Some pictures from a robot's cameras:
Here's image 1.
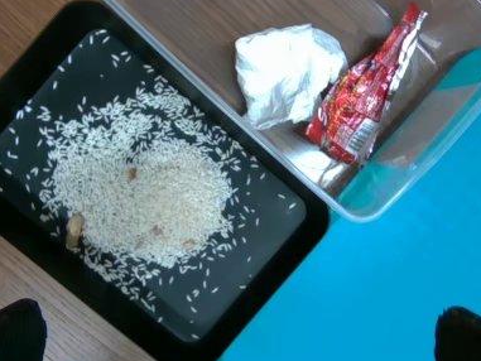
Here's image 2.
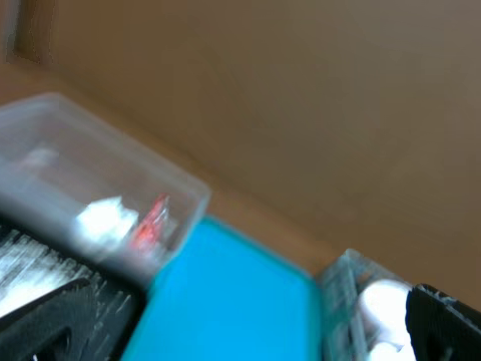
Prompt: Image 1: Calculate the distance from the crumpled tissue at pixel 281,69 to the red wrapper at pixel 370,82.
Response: Approximately 76 millimetres.

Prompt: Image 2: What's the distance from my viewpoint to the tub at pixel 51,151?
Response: Approximately 582 millimetres.

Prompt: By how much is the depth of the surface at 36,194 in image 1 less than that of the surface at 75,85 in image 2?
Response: 435 millimetres.

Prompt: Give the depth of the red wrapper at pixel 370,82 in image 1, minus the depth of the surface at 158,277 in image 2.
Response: -161 millimetres.

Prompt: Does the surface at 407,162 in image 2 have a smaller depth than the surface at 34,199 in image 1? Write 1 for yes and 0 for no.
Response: 0

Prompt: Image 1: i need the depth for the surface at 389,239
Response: Approximately 373 millimetres.

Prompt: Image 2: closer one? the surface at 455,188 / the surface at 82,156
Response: The surface at 82,156.

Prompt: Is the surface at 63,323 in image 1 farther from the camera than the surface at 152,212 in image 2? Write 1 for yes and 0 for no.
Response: 0

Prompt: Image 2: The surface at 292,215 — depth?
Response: Approximately 839 millimetres.

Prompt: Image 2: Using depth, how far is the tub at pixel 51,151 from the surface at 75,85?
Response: Approximately 277 millimetres.

